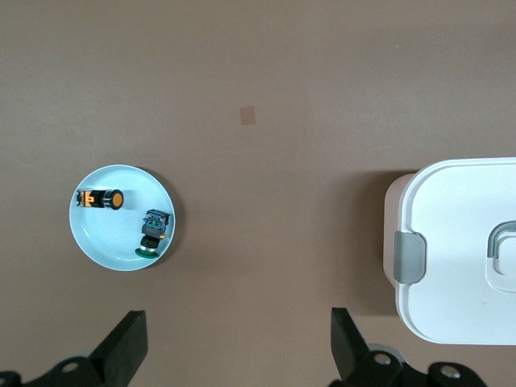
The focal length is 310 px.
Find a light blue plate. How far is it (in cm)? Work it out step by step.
Position in the image: (108, 234)
Edge pixels: (69, 218), (174, 218)
Span in pixels = 174 − 69 = 105 px
Actual span ≈ 18.3 cm
Distance = focal length × actual span ÷ span in pixels = 310 × 18.3 ÷ 105 = 54.0 cm
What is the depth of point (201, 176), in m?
0.536
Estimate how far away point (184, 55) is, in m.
0.513
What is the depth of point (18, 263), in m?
0.567
